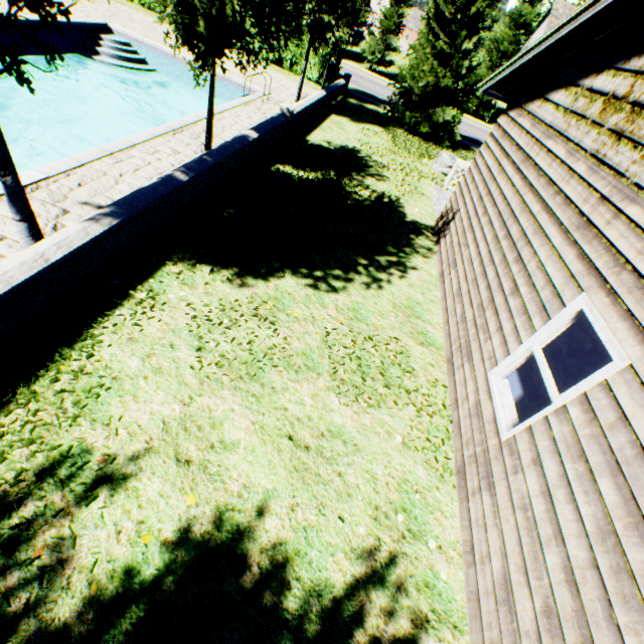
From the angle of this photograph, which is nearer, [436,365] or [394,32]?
[436,365]

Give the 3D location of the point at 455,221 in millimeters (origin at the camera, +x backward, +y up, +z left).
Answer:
(-8461, 2631, -3503)

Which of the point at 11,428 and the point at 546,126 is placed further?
the point at 546,126

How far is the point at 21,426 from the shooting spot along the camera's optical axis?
324 cm

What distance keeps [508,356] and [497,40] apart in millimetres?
39692

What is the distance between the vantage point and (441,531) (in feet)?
12.7

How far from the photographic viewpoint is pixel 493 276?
5.50 meters

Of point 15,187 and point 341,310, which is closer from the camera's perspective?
point 15,187

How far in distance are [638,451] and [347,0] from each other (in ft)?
60.4

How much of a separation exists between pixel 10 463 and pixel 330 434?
130 inches

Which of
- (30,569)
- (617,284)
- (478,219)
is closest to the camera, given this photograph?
(30,569)

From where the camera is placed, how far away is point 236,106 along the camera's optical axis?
1223cm

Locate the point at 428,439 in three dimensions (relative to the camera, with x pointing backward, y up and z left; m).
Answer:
(-4.65, -1.69, -1.53)

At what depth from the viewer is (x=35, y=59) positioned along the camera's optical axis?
12.3 meters

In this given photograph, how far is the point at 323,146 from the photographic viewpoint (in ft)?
40.5

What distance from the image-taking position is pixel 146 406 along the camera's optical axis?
3791mm

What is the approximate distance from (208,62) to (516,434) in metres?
9.19

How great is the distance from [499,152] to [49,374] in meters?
9.21

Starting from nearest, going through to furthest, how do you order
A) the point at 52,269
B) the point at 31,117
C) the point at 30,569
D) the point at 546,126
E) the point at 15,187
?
1. the point at 30,569
2. the point at 52,269
3. the point at 15,187
4. the point at 546,126
5. the point at 31,117

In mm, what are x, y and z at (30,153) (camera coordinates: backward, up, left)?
(-9867, 5165, 8927)

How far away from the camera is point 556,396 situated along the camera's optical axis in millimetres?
3318

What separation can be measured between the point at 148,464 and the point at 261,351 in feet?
6.60

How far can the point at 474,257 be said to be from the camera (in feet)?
21.4
